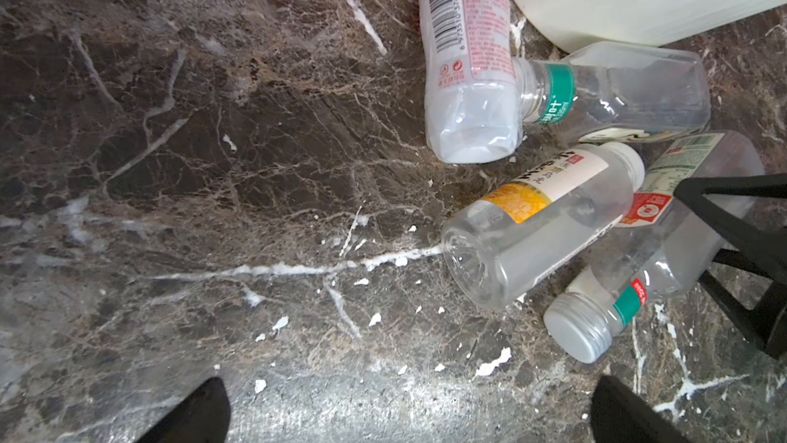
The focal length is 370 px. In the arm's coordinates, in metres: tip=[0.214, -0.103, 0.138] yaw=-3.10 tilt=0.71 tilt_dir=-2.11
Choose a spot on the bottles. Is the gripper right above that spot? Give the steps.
Bottles: pixel (533, 228)
Going straight down, the gripper lands at: (312, 307)
Gap right in the picture ≈ 0.109 m
Gap up in the picture ≈ 0.041 m
Picture right, in the arm's axes = (cos(yaw), sin(yaw)) = (cos(-3.10), sin(-3.10)) = (-0.999, -0.042)
Picture up, in the arm's axes = (-sin(yaw), cos(yaw)) = (0.042, -0.999)
Move = gap right · picture right + gap up · picture up = 0.109 · (-0.999, -0.042) + 0.041 · (0.042, -0.999) = (-0.107, -0.046) m
Target = tip + move = (0.214, -0.103) + (-0.107, -0.046) = (0.107, -0.149) m
Length of the move = √((-0.107)² + (-0.046)²) = 0.116 m
Lined up (within 0.02 m)? 0.116 ≥ 0.02, so no
